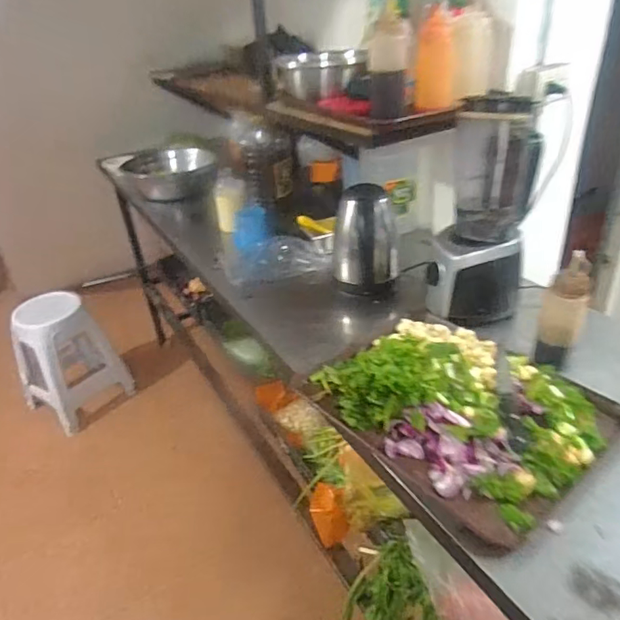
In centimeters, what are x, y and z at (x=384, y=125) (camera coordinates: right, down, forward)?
(14.7, -36.2, 101.7)

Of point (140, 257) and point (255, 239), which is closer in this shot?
point (255, 239)

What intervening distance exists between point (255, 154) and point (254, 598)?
1.41 m

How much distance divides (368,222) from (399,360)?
0.32 meters

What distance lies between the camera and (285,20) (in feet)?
5.96

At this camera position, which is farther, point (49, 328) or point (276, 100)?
point (49, 328)

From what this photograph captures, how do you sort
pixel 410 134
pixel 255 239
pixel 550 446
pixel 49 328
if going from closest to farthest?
pixel 550 446, pixel 410 134, pixel 255 239, pixel 49 328

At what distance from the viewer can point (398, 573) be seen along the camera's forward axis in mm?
1155

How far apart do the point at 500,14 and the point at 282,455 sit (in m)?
1.27

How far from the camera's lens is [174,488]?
2057mm

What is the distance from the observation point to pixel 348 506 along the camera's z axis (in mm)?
1279

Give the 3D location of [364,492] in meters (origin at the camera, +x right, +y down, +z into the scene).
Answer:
(0.137, 0.455, 1.267)

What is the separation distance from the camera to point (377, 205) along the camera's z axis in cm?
108.8

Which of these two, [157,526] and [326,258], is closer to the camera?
[326,258]

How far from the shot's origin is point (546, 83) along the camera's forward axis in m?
1.14

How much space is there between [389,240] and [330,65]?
16.69 inches

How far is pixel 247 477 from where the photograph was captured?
83.25 inches

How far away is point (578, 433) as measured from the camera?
2.381 feet

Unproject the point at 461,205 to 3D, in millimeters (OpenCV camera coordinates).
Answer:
(293, -202, 991)

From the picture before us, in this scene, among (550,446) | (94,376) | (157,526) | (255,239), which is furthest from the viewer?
(94,376)

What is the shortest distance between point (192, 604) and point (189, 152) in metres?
1.57

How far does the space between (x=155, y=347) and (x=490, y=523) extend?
8.088 feet

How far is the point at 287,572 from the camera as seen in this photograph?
1714mm
